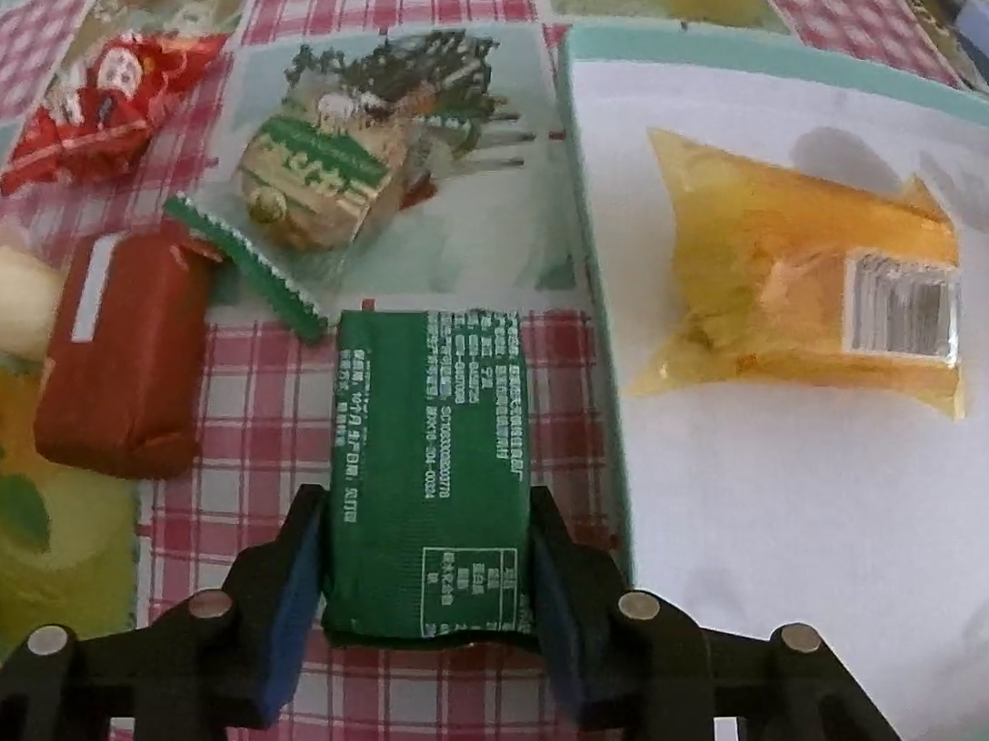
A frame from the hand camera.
How far away from the viewer does the dark green packet at (430, 448) sit?
Answer: 110 mm
The dark green packet at (430, 448): how wide?
Answer: 39 mm
